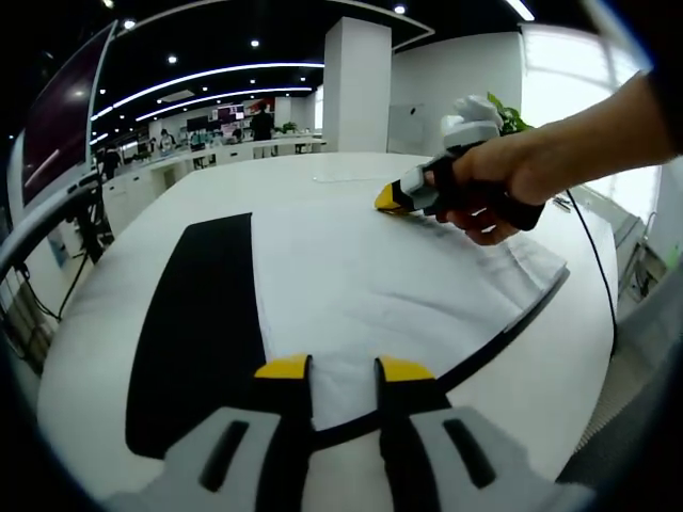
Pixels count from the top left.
Need to know if the spot at pixel (451,160) is further from the camera than the spot at pixel (329,378). Reply YES or NO.
=> YES
Which one is deeper in the image, the spot at pixel (290,195) or the spot at pixel (285,91)?
=> the spot at pixel (285,91)
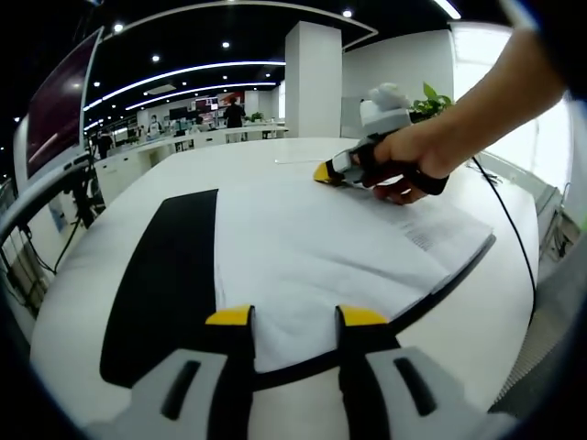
Need to know if the spot at pixel (247,95) is further from the camera than the spot at pixel (315,206). Reply YES or NO.
=> YES
Which one is deeper in the image, the spot at pixel (336,328) or the spot at pixel (450,279)?
=> the spot at pixel (450,279)
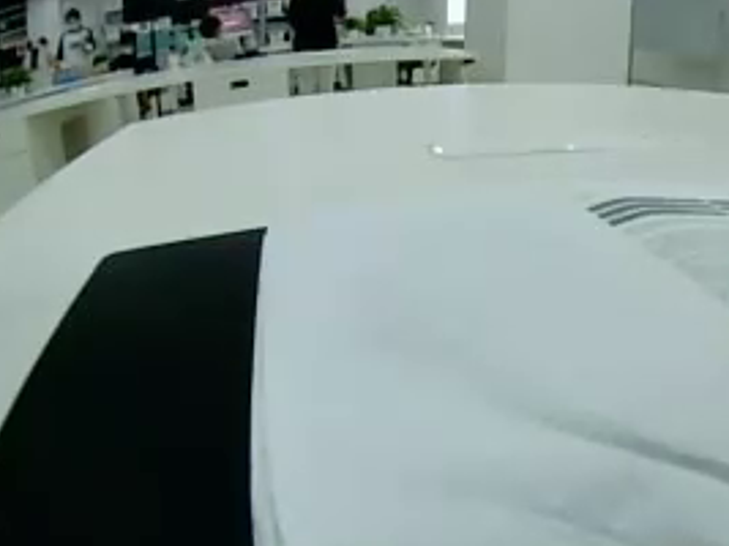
Need to know if the spot at pixel (126,53) is further from the camera than the spot at pixel (96,468). Reply YES or NO.
=> YES
Which one is deeper in the image, the spot at pixel (203,25) or the spot at pixel (339,427)?
=> the spot at pixel (203,25)
